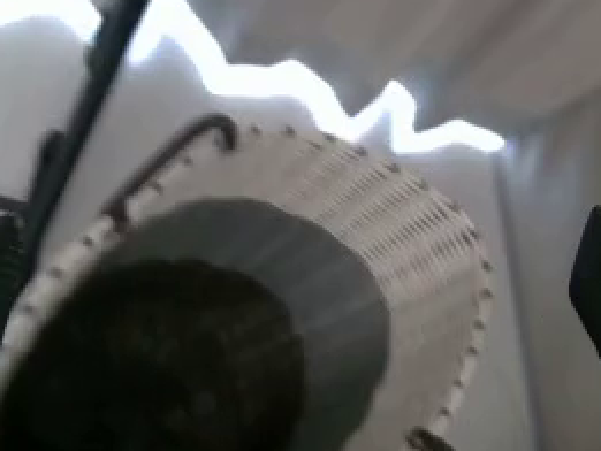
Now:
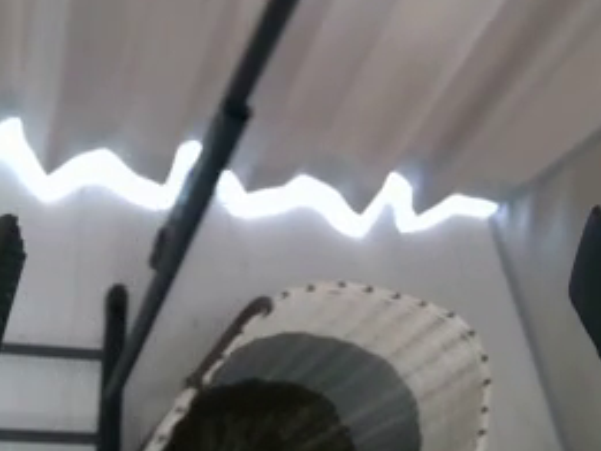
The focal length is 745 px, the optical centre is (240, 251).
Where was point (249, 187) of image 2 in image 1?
[231, 59]
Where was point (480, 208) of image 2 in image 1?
[485, 140]
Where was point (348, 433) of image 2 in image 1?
[301, 345]
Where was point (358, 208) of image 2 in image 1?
[350, 110]
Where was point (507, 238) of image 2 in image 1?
[510, 179]
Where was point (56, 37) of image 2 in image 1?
out of view
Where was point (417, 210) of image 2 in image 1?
[417, 128]
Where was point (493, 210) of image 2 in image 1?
[500, 146]
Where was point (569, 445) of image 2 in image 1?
[540, 410]
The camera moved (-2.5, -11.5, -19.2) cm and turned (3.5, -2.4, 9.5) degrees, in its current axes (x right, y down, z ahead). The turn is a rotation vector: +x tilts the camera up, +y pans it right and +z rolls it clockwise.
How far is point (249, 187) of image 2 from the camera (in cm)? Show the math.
Match in image 1: (231, 59)
Lens distortion: small
Without the rotation = (231, 59) rotated by (-3.5, 2.4, -9.5) degrees = (235, 108)
Disparity in y = 108 - 187 = -79 px
Pixels from centre = 108 - 251 = -143 px
Depth = (focal length × move down - pixels from centre × move ahead) / disparity = (745 × (-11.5) - (-143) × (-19.2)) / (-79) = (-8567.5 - 2745.6) / (-79) = -11313.1 / (-79) = 143.2 cm
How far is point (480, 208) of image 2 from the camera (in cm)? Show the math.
Match in image 1: (485, 140)
Lens distortion: small
Without the rotation = (485, 140) rotated by (-3.5, 2.4, -9.5) degrees = (499, 143)
Disparity in y = 143 - 208 = -65 px
Pixels from centre = 143 - 251 = -108 px
Depth = (focal length × move down - pixels from centre × move ahead) / disparity = (745 × (-11.5) - (-108) × (-19.2)) / (-65) = (-8567.5 - 2073.6) / (-65) = -10641.1 / (-65) = 163.7 cm
